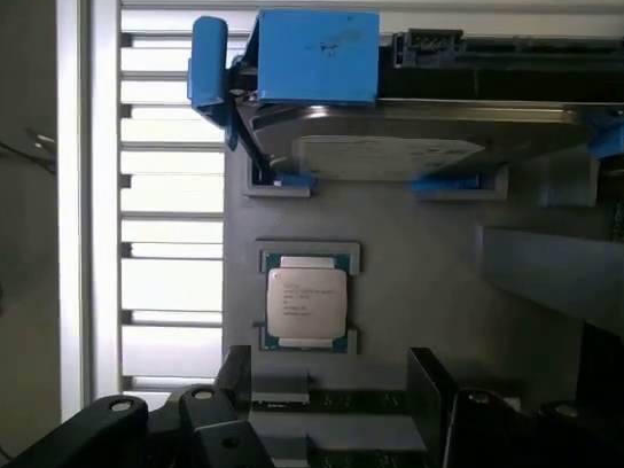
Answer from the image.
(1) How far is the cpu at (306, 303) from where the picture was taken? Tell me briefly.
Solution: The camera sees the cpu at (306, 303) at a depth of 24.0 centimetres.
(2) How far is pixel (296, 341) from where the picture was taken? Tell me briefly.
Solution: The camera sees pixel (296, 341) at a depth of 24.2 centimetres.
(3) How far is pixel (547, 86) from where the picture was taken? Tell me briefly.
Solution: The camera sees pixel (547, 86) at a depth of 10.3 centimetres.
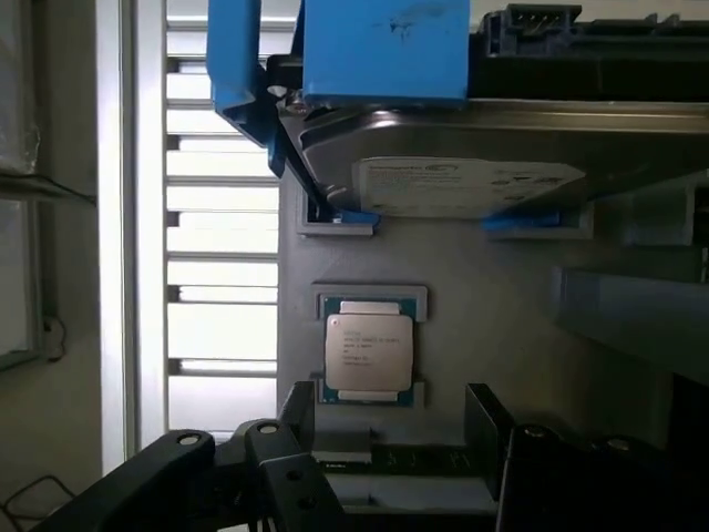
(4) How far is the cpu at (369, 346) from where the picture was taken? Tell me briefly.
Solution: The camera sees the cpu at (369, 346) at a depth of 21.1 centimetres.
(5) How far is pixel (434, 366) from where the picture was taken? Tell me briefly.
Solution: The camera sees pixel (434, 366) at a depth of 22.4 centimetres.
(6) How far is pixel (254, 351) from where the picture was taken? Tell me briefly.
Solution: The camera sees pixel (254, 351) at a depth of 23.4 centimetres.
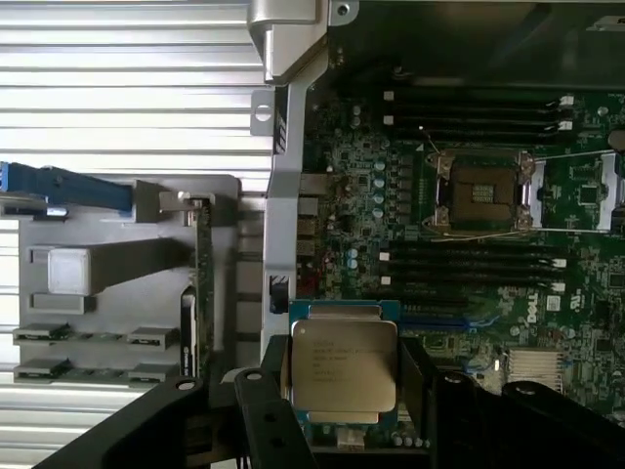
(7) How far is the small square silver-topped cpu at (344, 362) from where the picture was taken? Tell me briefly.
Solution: The camera sees the small square silver-topped cpu at (344, 362) at a depth of 13.5 centimetres.
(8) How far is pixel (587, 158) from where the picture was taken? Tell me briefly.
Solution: The camera sees pixel (587, 158) at a depth of 33.5 centimetres.
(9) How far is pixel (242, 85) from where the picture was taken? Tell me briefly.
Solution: The camera sees pixel (242, 85) at a depth of 36.3 centimetres.
